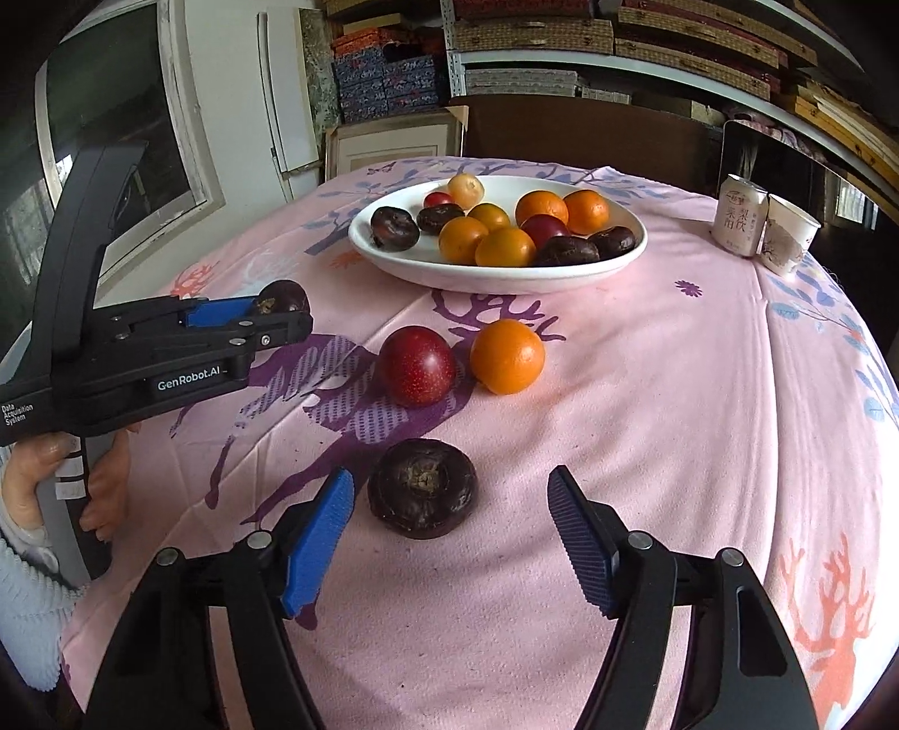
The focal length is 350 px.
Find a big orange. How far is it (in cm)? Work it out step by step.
Pixel: (507, 358)
Edge pixels: (481, 331), (532, 382)
Apparent size = √((532 - 481)² + (382 - 331)²) = 72 px
Physical size ≈ 3.5 cm
Depth = focal length × physical size / apparent size = 350 × 3.5 / 72 = 17.0 cm
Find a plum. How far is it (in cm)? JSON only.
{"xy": [422, 485], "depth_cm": 12.5}
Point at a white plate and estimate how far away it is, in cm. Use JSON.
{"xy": [420, 264], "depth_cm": 19.6}
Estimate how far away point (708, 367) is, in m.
0.172
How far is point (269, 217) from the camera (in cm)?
43.0
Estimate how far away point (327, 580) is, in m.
0.116
